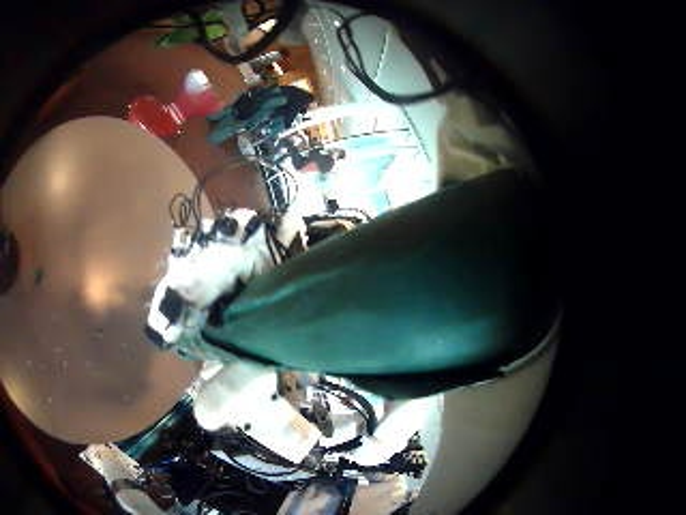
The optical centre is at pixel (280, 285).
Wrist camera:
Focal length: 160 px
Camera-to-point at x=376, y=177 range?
About 9.3 ft
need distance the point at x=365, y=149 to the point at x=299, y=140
About 5.1 ft
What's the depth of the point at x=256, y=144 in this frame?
About 7.7 ft
